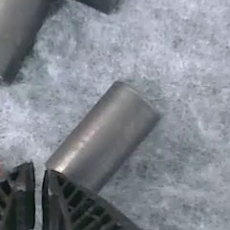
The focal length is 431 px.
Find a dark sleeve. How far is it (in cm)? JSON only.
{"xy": [103, 136], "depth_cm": 13.3}
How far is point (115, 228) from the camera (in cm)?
10.4
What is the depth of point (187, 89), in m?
0.142
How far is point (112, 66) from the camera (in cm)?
14.5
